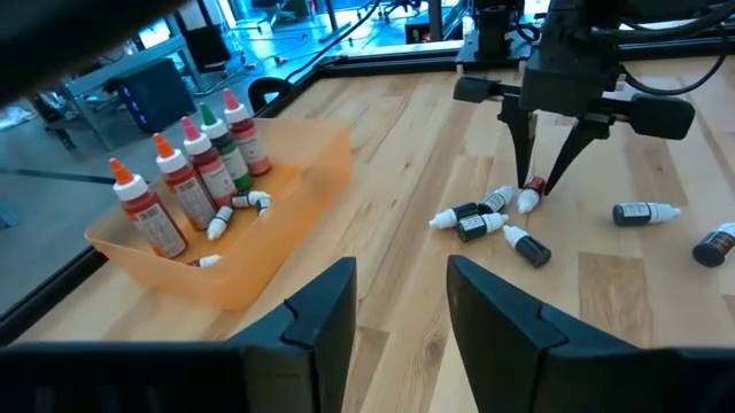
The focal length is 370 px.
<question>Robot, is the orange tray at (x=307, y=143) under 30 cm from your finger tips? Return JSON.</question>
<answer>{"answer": false}</answer>
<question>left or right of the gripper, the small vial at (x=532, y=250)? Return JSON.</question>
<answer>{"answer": "right"}</answer>
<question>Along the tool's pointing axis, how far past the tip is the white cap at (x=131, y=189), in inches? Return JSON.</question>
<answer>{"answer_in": 9.8}</answer>
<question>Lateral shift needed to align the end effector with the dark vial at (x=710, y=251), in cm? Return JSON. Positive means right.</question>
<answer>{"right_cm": 24.3}</answer>
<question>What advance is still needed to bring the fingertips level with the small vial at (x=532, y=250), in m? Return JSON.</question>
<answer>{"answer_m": 0.184}</answer>
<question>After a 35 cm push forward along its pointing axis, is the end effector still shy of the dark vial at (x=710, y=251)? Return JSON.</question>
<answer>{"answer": false}</answer>
